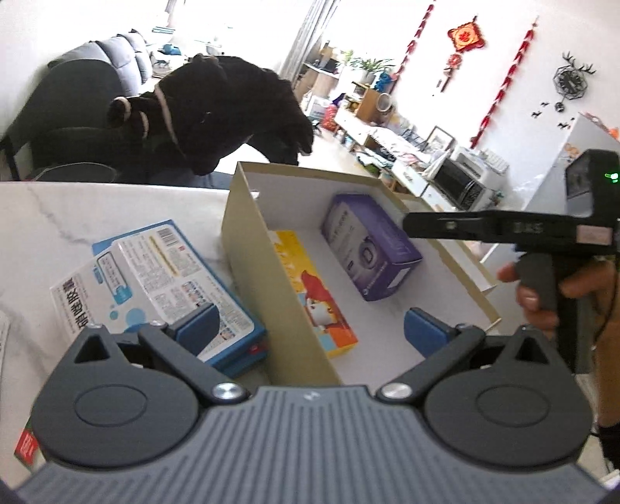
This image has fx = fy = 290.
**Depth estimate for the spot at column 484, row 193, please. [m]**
1.86

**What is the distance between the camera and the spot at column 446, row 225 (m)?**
0.19

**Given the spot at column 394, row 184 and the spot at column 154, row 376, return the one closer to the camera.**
spot at column 154, row 376

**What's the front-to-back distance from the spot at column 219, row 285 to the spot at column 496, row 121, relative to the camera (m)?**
1.68

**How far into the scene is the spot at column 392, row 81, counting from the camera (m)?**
2.91

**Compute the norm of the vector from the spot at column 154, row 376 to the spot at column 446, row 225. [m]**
0.19

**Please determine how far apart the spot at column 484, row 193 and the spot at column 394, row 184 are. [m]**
0.99

